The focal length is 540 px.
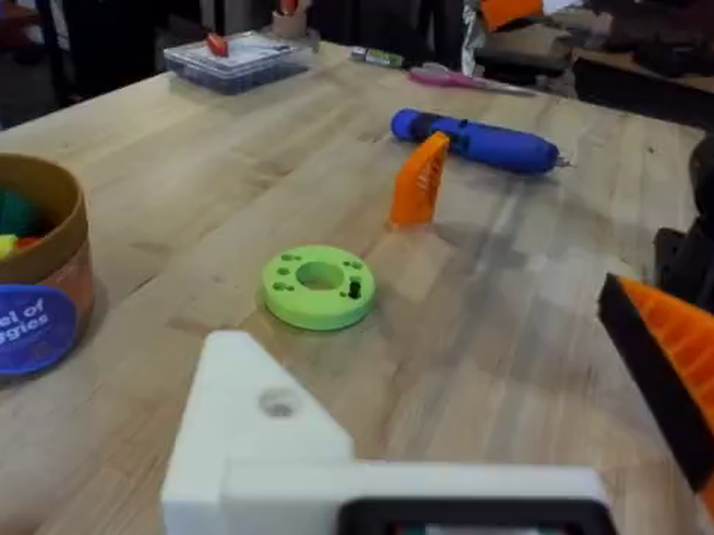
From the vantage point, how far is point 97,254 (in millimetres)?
446

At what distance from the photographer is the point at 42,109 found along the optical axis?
2633 millimetres

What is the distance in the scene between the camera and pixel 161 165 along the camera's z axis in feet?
1.901

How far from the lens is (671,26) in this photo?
1.955 metres

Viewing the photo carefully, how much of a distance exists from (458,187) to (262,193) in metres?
0.220

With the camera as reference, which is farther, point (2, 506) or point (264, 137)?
point (264, 137)

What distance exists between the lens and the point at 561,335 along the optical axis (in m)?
0.428

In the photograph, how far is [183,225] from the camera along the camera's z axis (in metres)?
0.493

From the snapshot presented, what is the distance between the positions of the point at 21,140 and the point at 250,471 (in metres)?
0.640

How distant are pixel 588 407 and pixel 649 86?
1.673m

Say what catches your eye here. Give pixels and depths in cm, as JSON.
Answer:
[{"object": "bare white holder", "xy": [264, 431], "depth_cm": 9.9}]

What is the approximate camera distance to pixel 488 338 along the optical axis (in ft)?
1.365

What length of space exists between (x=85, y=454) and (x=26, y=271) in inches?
4.21

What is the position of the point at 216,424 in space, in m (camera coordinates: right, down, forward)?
(-0.026, 0.029, 0.100)

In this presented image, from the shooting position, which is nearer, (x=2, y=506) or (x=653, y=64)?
(x=2, y=506)

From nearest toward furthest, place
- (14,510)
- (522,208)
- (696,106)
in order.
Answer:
(14,510), (522,208), (696,106)

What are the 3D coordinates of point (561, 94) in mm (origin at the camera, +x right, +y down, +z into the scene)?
(557, -472, 1488)

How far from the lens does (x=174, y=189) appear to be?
0.542 metres
